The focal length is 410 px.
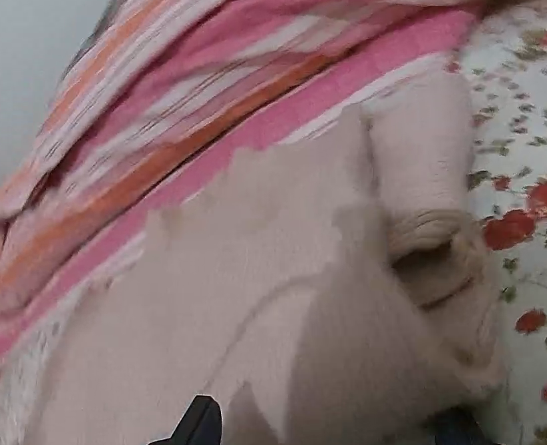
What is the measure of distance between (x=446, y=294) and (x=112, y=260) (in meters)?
0.448

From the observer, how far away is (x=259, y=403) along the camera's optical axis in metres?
0.125

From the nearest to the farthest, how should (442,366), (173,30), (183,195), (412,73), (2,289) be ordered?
(442,366)
(412,73)
(173,30)
(183,195)
(2,289)

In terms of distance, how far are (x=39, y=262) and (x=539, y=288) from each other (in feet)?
2.365

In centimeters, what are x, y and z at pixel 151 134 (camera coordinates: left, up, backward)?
(13.7, 10.2, -44.0)

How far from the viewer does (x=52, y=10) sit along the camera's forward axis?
2.100ft

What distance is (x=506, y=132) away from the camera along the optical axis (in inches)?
7.27

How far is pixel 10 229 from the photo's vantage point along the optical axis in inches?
25.39

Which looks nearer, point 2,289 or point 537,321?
point 537,321

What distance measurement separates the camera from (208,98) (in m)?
0.405

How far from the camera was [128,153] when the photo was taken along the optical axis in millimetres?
461

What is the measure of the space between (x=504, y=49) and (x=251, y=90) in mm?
235

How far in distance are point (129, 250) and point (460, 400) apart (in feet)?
1.438

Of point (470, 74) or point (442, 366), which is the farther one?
point (470, 74)

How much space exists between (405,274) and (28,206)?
0.618m

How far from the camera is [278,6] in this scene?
327 millimetres

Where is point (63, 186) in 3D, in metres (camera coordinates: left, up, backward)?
(0.296, 0.061, -0.528)

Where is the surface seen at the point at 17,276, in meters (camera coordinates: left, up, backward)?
(0.492, -0.077, -0.671)

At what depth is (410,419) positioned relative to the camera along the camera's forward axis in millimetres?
96

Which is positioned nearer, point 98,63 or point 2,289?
point 98,63

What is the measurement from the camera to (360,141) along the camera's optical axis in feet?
0.708

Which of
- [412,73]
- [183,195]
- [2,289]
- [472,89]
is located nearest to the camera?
[472,89]

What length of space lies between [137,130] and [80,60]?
18.0 cm
